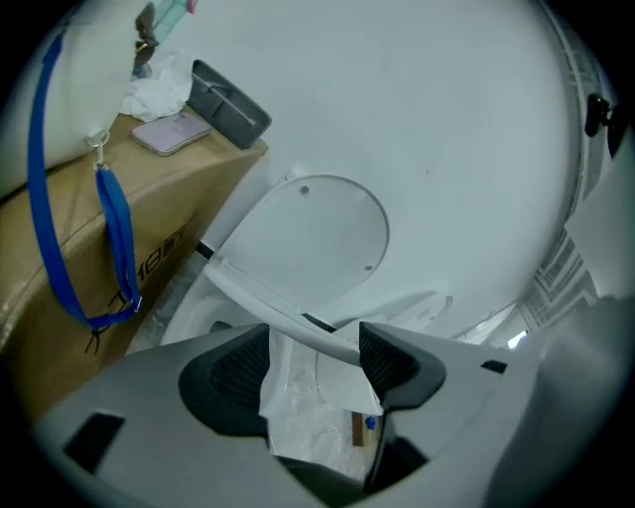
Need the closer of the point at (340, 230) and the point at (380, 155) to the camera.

point at (340, 230)

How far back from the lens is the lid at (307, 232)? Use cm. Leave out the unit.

34.7

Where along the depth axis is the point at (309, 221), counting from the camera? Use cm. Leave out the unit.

33.1

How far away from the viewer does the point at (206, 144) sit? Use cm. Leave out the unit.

21.7

